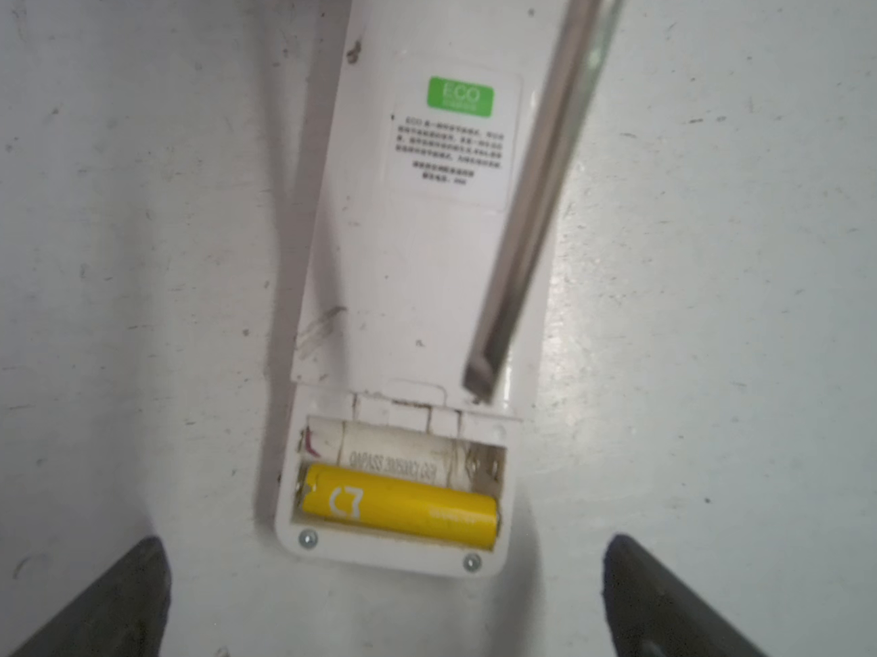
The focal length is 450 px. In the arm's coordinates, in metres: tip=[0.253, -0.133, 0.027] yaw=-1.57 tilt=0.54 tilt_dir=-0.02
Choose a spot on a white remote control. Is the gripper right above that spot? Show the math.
White remote control: at (411, 276)
Where the gripper would land: (371, 543)
Offset right in the image ~ 0.010 m
Offset up in the image ~ 0.055 m
Image right, in the arm's axes = (cos(yaw), sin(yaw)) = (cos(-1.57), sin(-1.57)) = (0.001, -1.000)
Image up, in the arm's axes = (-sin(yaw), cos(yaw)) = (1.000, 0.001)
Move = offset right * image right + offset up * image up = 0.010 * (0.001, -1.000) + 0.055 * (1.000, 0.001) = (0.055, -0.010) m
Target = tip + move = (0.253, -0.133) + (0.055, -0.010) = (0.308, -0.143) m
Distance to move = sqrt(0.055**2 + (-0.010)**2) = 0.056 m
Lined up (within 0.02 m)? 0.056 >= 0.02, so no
